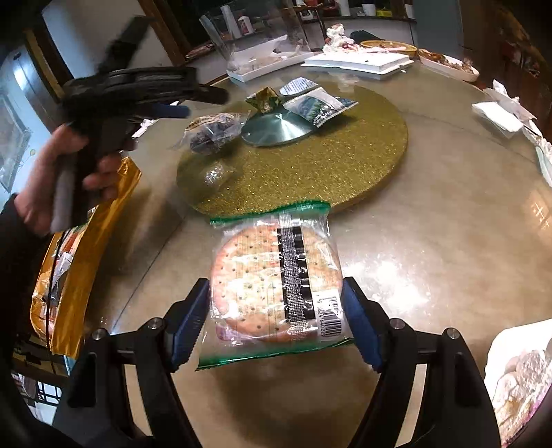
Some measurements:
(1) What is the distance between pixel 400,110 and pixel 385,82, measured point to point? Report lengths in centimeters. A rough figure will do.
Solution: 12
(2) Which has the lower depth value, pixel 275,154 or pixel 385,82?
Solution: pixel 275,154
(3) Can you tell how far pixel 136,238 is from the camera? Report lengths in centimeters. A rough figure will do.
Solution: 26
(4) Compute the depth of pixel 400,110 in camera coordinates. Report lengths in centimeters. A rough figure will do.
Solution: 25
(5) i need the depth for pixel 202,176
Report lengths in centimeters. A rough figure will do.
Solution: 25
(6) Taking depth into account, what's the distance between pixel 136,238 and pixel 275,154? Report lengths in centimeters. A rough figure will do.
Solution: 22
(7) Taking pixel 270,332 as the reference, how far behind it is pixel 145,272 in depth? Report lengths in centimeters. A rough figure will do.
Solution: 13
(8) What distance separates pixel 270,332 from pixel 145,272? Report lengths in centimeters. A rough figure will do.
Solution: 20
